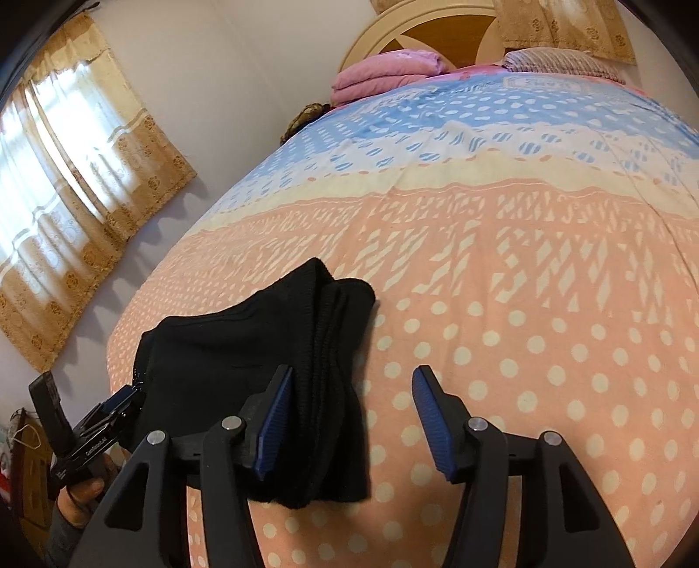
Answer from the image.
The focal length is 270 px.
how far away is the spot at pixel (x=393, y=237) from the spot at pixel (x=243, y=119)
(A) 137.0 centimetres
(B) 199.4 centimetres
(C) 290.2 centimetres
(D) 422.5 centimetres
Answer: B
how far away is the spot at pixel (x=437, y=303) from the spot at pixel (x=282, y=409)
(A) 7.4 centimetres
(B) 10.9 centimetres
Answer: B
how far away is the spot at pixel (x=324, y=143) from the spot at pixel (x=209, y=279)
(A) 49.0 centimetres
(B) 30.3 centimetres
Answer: A
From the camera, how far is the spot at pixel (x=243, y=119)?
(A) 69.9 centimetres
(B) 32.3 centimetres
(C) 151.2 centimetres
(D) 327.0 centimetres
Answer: C
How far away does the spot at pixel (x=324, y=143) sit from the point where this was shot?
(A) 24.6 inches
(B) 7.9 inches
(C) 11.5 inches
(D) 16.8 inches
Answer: A
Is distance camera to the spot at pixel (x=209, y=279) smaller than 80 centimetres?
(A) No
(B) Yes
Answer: B
